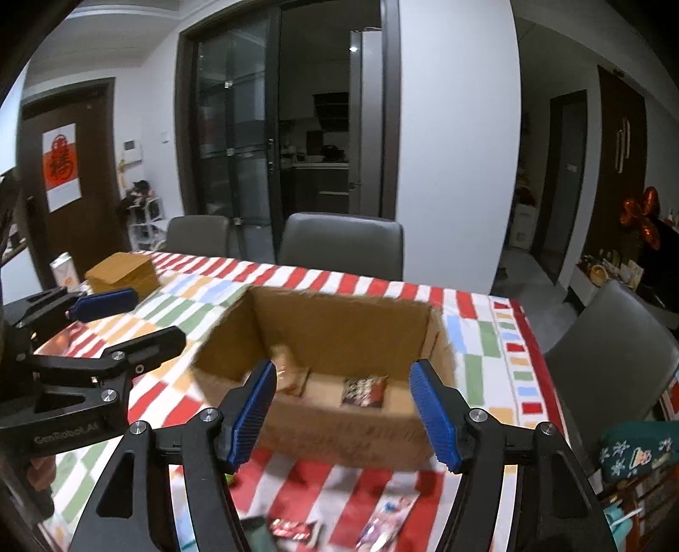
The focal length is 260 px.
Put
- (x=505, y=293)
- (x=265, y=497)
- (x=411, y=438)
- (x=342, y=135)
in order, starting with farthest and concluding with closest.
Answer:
(x=342, y=135) > (x=505, y=293) > (x=265, y=497) > (x=411, y=438)

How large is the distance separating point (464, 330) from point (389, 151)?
1.01 metres

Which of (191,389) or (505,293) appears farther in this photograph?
(505,293)

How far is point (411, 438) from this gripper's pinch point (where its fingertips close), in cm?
11.8

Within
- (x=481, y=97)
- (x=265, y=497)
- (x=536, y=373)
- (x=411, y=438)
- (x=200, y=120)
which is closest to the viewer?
(x=411, y=438)

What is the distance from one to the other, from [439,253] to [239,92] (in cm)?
161.4

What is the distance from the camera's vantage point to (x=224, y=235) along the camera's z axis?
2.583ft

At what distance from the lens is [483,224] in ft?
3.85

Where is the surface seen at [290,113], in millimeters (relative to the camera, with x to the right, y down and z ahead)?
(-750, -2517, 3002)

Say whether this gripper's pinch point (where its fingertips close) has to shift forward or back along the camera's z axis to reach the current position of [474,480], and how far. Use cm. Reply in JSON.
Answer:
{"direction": "back", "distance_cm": 7.8}

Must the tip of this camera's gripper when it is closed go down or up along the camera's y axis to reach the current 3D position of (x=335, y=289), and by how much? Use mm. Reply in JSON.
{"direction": "up", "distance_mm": 44}

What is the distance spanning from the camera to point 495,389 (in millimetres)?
347

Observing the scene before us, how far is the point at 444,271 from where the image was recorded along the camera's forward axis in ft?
4.50

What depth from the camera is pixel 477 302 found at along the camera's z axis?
21.99 inches

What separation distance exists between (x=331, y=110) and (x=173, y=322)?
136.01 inches

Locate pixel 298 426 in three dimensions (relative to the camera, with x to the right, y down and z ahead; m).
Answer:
(-0.039, 0.117, 0.205)

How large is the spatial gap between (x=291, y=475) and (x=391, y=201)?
126.3 centimetres

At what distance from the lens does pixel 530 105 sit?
2.18 metres

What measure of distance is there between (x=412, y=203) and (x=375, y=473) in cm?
122.7

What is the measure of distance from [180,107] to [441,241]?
6.564 feet

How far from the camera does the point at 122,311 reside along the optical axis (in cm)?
14.3

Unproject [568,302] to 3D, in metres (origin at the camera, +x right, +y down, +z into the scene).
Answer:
(2.161, 0.098, 1.816)

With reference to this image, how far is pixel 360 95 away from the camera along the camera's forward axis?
47.70 inches

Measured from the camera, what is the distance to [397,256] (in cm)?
72.2

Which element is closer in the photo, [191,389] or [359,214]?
[191,389]

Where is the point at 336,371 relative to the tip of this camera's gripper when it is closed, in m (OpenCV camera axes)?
(-0.011, 0.078, 0.239)
